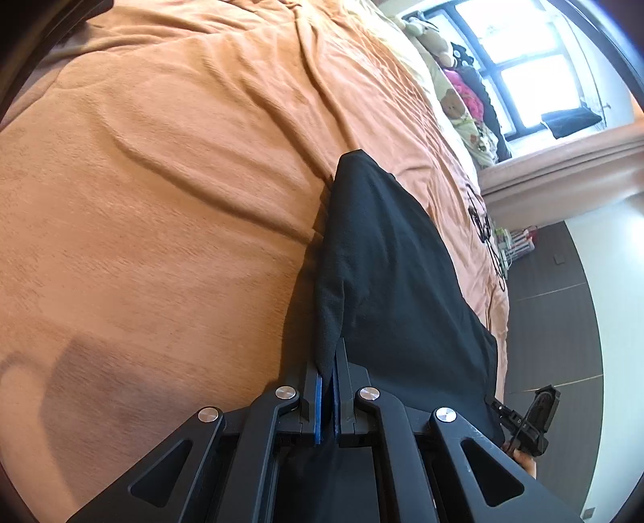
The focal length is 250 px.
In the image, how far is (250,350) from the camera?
4.10 inches

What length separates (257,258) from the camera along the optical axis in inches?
4.63

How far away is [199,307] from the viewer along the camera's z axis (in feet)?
0.30

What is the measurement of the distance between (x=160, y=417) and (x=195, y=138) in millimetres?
132

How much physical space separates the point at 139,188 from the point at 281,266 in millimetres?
81

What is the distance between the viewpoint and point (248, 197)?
121 mm

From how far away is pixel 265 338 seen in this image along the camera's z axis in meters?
0.11

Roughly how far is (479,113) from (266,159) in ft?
5.70

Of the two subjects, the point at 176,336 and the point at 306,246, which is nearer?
the point at 176,336

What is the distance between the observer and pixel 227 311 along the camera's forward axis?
0.332 feet

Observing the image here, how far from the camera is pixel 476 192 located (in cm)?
81.9

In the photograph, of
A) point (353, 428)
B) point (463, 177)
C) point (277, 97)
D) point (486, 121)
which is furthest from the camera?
point (486, 121)

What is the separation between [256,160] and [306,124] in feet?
0.25

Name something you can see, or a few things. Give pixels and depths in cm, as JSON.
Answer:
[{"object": "black pants", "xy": [395, 281], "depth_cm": 14.8}, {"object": "orange bedspread", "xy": [169, 209], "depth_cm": 9.0}]

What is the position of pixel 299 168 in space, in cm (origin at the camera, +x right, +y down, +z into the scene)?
(-1.6, -7.2, 15.1)

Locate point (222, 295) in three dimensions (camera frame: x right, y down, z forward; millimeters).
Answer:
(-44, 7, 101)

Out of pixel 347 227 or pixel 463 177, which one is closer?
pixel 347 227

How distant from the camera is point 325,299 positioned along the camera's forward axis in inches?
4.45
